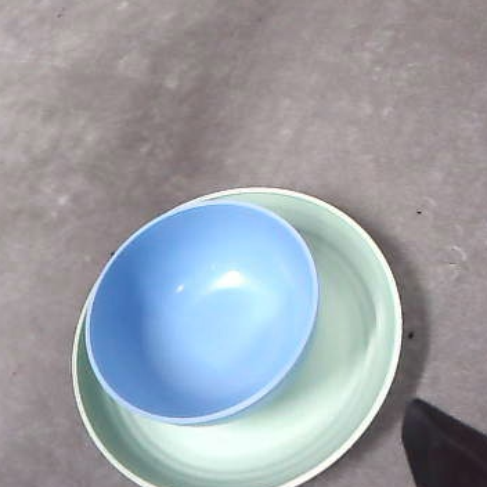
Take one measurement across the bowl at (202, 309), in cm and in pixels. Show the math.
True size: about 13.5 cm
Opposite edges: (114, 399), (288, 225)
Apparent size = sqrt((288 - 114)^2 + (399 - 225)^2) = 246 px
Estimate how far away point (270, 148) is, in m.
0.455
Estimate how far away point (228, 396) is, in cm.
36.0
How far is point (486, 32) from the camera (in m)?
0.433
